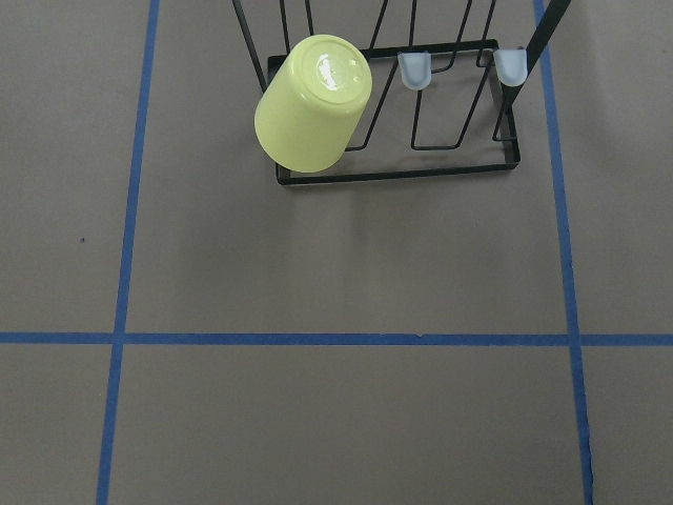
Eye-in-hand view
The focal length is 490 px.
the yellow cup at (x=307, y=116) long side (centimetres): 10
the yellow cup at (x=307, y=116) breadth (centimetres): 6
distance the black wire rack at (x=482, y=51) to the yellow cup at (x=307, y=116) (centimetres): 26
